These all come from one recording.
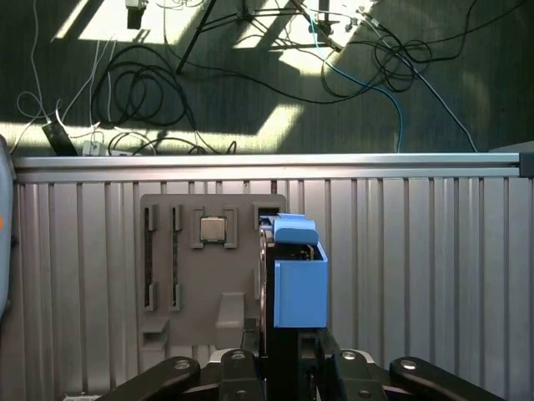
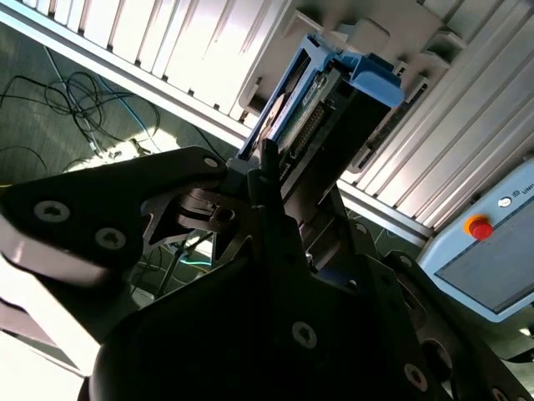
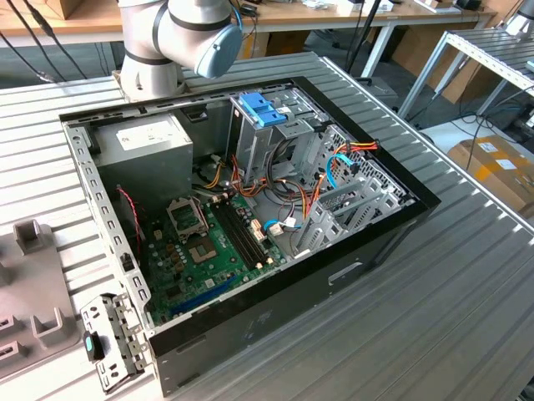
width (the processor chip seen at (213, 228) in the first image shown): 0.034 meters.
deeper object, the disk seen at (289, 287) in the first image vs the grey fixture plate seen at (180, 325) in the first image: The grey fixture plate.
